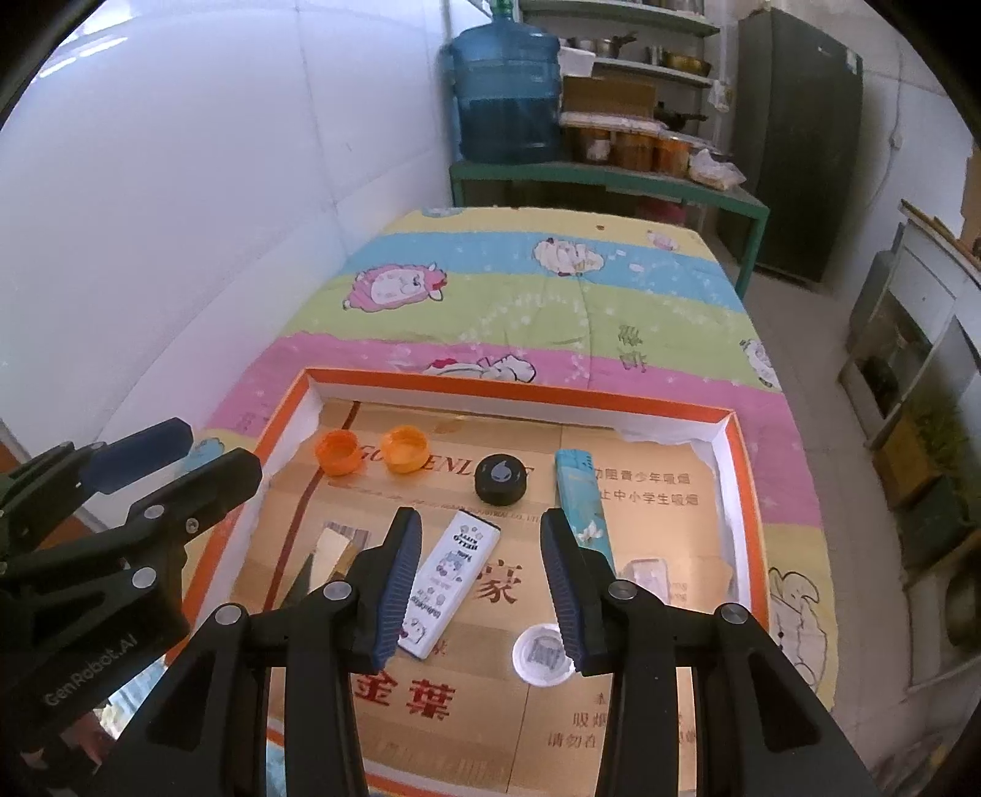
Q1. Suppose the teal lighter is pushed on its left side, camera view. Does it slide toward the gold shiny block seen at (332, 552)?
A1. no

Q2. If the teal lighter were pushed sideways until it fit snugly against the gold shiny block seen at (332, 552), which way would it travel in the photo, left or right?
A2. left

